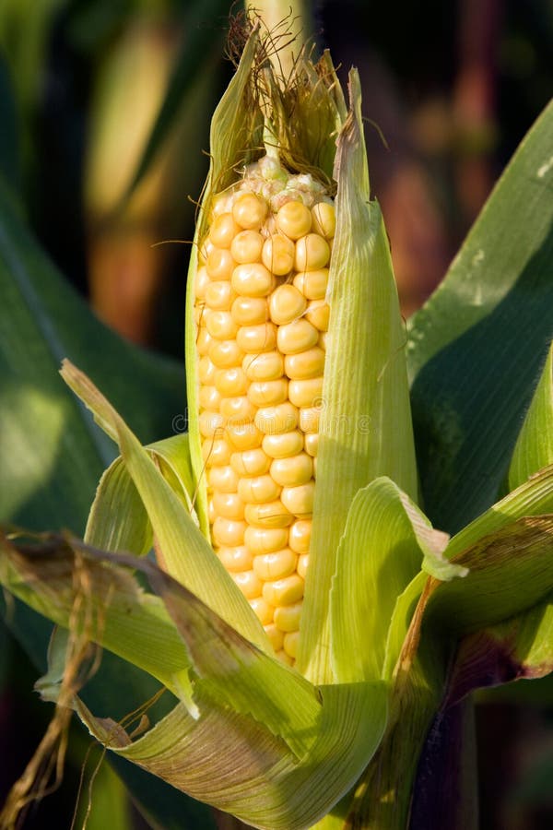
dist the green husk leaf near (x=353, y=385) to the corn cob near (x=264, y=381) - 3cm
width of the ear of corn near (x=288, y=347) - 7cm
